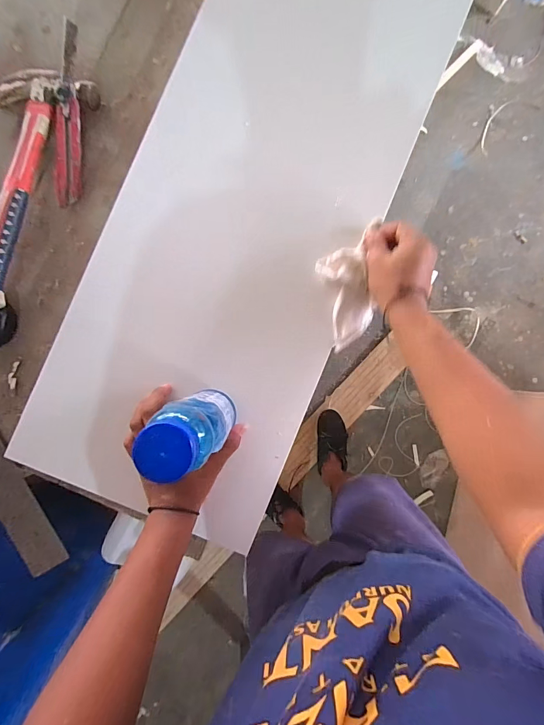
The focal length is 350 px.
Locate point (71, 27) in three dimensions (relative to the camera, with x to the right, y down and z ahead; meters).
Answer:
(-0.270, -0.451, 0.470)

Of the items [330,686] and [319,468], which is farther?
[319,468]

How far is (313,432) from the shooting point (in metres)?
1.259

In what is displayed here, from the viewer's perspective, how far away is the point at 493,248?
1.315 metres

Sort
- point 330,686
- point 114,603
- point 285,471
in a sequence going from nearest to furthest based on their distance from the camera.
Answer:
1. point 330,686
2. point 114,603
3. point 285,471

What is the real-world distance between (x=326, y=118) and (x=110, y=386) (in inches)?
17.58

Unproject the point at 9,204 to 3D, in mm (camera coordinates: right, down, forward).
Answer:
(-329, -198, 437)

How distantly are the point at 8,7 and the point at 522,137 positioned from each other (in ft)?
5.511

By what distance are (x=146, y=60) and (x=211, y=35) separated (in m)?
0.123

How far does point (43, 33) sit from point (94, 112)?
0.148 m

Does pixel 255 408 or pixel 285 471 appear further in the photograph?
pixel 285 471

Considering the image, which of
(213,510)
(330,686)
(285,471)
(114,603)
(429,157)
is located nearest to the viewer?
(330,686)

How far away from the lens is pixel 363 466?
1.253 metres

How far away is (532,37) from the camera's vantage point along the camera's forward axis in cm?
141.8

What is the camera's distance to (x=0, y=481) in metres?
0.448

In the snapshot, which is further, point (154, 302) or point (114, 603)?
point (154, 302)

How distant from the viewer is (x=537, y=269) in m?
1.312

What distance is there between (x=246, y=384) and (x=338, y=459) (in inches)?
33.99

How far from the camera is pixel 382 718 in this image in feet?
0.683

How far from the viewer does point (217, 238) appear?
1.500 ft

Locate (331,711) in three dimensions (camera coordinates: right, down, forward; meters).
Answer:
(0.036, 0.209, 0.209)

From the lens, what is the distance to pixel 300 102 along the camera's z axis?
0.462 meters

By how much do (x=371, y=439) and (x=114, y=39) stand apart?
1224 mm
